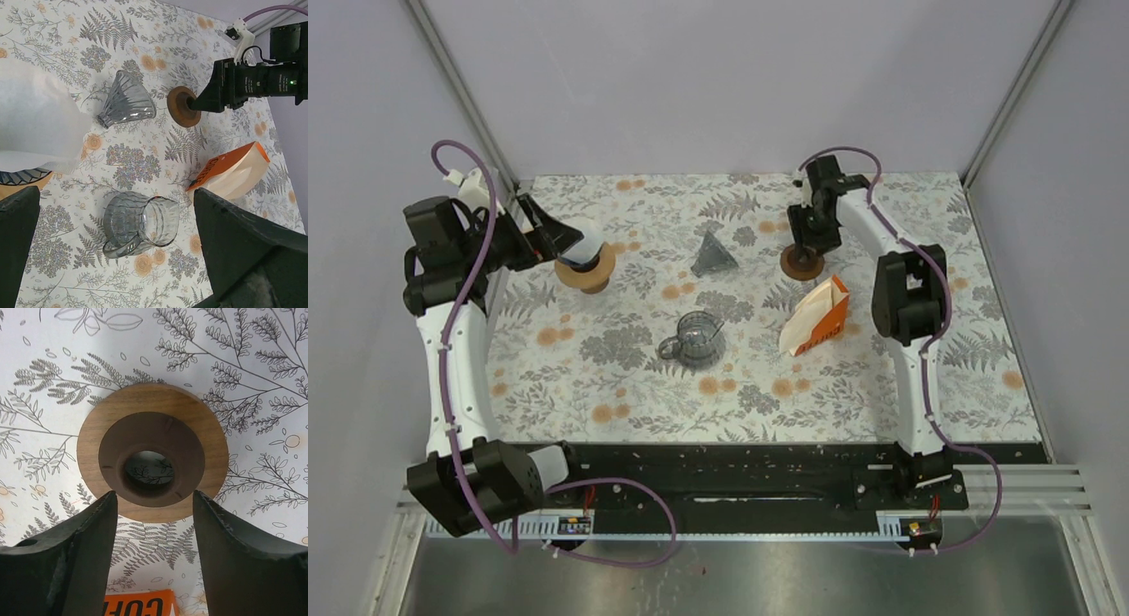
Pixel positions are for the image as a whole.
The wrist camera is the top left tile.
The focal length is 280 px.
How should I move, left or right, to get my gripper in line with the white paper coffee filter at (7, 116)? left
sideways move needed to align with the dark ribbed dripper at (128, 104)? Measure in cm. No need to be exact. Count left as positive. -2
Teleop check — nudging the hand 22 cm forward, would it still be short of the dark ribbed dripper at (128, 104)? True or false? true
